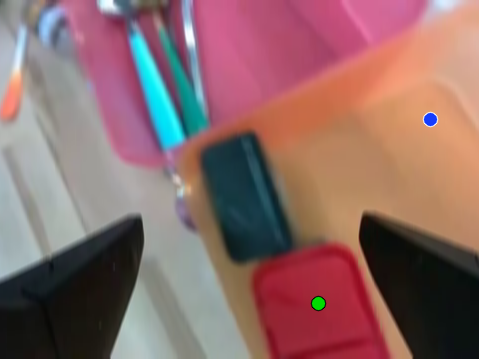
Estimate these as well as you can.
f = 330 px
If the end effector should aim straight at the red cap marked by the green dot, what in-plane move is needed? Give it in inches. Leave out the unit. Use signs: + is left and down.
[-1.0, 1.6]

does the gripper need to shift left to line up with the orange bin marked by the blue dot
No.

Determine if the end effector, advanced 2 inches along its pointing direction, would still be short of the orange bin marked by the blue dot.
Yes.

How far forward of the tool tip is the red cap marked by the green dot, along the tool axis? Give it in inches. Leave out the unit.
0.4

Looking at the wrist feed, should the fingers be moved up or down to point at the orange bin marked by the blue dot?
up

